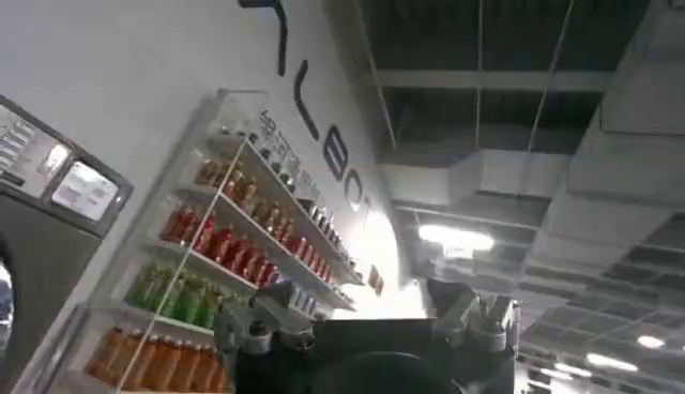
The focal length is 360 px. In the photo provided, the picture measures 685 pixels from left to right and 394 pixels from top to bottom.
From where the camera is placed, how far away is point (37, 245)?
2.124 feet

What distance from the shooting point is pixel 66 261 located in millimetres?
700

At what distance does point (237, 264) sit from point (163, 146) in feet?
2.80

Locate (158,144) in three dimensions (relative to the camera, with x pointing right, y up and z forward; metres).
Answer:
(-1.031, 0.329, 1.934)

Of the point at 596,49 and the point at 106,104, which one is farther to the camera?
the point at 596,49

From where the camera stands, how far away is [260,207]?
246.0cm

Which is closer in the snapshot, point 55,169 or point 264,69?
point 55,169

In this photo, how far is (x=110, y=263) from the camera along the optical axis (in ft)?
5.92

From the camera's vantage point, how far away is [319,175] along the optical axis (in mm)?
3724

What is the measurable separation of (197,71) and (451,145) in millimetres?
4054

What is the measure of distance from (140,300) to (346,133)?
2.88m

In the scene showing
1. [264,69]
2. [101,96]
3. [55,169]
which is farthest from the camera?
[264,69]

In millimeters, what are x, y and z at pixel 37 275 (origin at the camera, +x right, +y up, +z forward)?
(-580, -134, 658)

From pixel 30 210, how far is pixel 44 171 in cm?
7.2

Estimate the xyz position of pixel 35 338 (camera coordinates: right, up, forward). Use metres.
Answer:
(-0.608, -0.263, 0.687)

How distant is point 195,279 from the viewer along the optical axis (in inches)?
80.87

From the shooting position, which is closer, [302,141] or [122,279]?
[122,279]

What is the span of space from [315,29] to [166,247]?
2347mm

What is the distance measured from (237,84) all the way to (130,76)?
769mm

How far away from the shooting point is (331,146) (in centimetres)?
386.4

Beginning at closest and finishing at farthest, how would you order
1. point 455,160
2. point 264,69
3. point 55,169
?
point 55,169, point 264,69, point 455,160

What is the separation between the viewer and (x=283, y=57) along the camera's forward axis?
2.82 metres

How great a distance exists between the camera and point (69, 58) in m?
1.48
